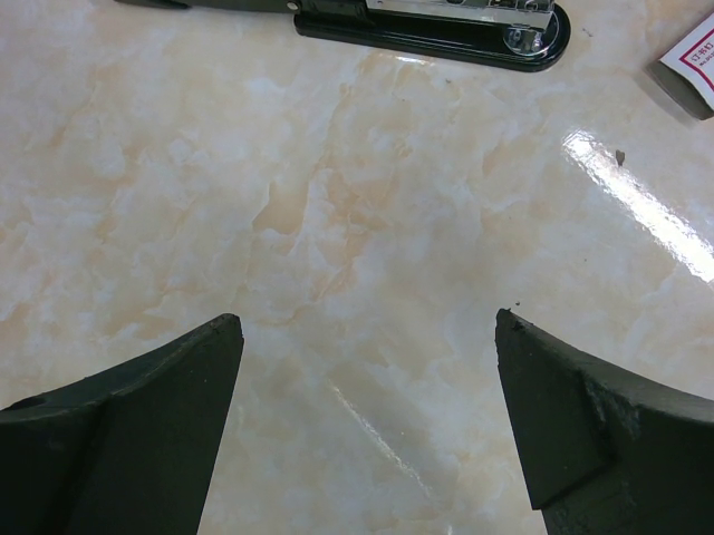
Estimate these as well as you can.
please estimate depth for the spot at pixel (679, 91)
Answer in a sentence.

The camera's distance to the spot at pixel (679, 91) comes out to 22.1 centimetres.

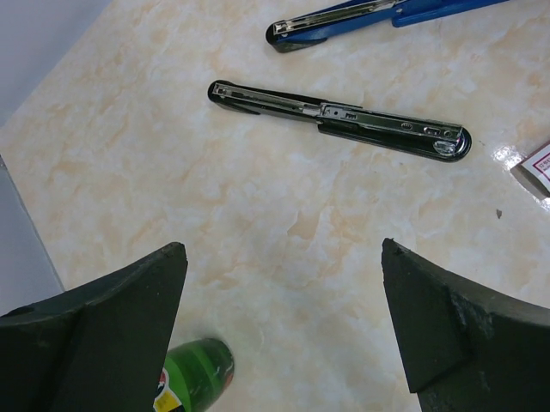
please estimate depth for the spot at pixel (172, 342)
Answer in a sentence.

The camera's distance to the spot at pixel (172, 342) comes out to 40.6 centimetres.

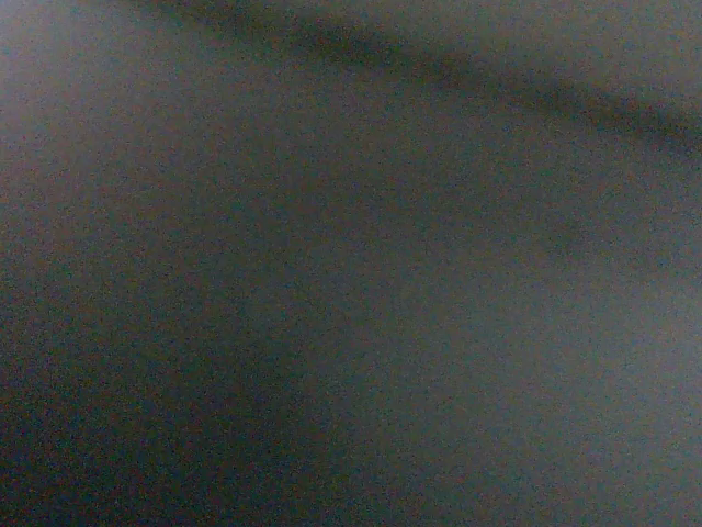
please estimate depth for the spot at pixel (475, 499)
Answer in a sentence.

The camera's distance to the spot at pixel (475, 499) comes out to 2.5 centimetres.

